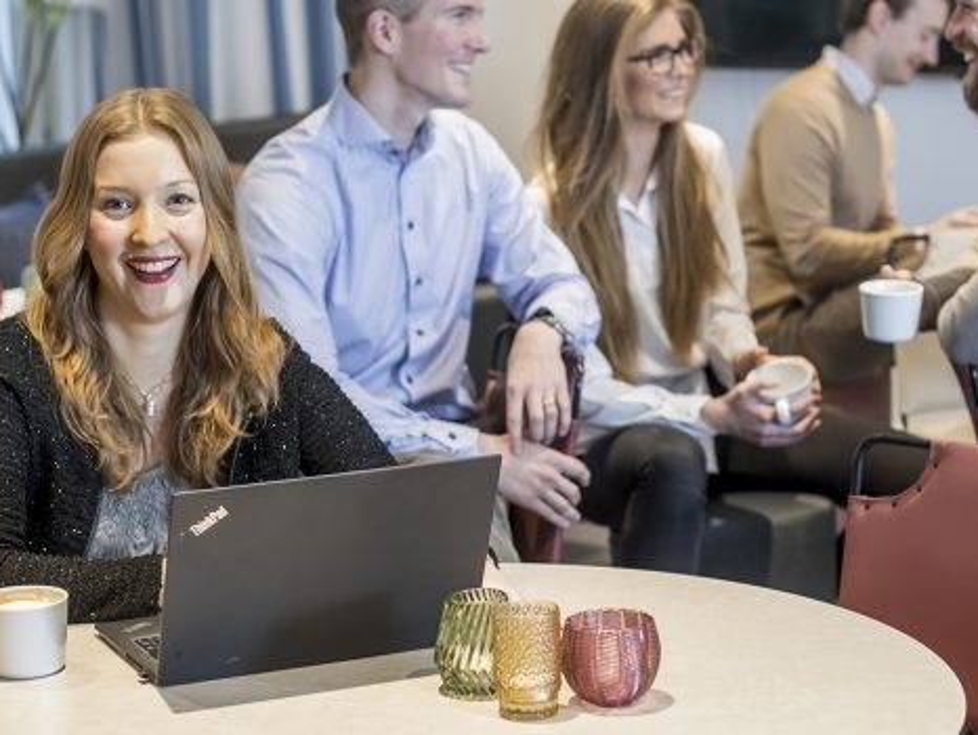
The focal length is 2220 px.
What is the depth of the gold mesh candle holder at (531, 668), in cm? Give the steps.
Edge pixels: (526, 600), (528, 720)
Actual size: about 10.9 cm
Size in pixels = sqrt((528 - 526)^2 + (720 - 600)^2) = 120 px
Depth = focal length * actual size / size in pixels = 2220 * 10.9 / 120 = 201.7 cm
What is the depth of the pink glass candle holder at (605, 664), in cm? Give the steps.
Edge pixels: (611, 607), (611, 708)
Actual size: about 9.2 cm
Size in pixels = 708 - 607 = 101 px
Depth = focal length * actual size / size in pixels = 2220 * 9.2 / 101 = 202.2 cm
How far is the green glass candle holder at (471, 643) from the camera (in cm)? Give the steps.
Edge pixels: (478, 587), (461, 699)
Actual size: about 10.6 cm
Size in pixels = sqrt((478 - 461)^2 + (699 - 587)^2) = 113 px
Depth = focal length * actual size / size in pixels = 2220 * 10.6 / 113 = 208.2 cm
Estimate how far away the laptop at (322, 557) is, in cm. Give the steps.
Edge pixels: (96, 626), (483, 580)
Actual size: about 36.8 cm
Size in pixels = sqrt((483 - 96)^2 + (626 - 580)^2) = 390 px
Depth = focal length * actual size / size in pixels = 2220 * 36.8 / 390 = 209.5 cm
